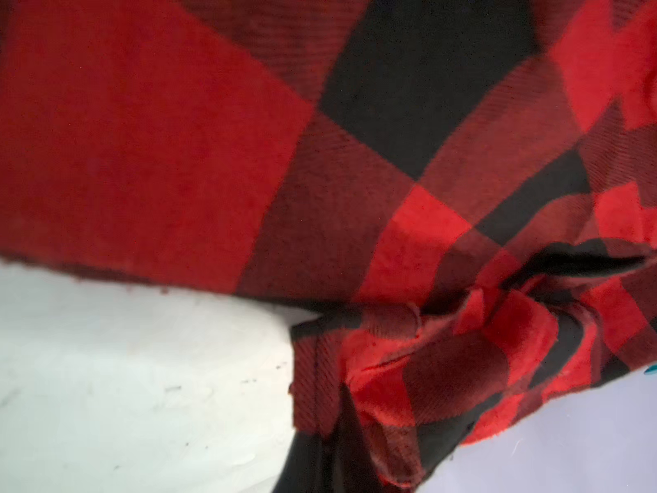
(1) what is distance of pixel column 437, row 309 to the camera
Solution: Around 13 cm
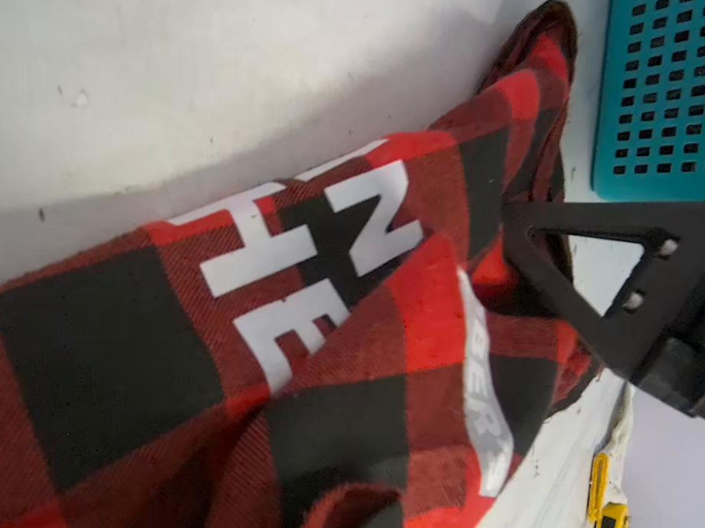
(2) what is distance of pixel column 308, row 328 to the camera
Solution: Around 13 cm
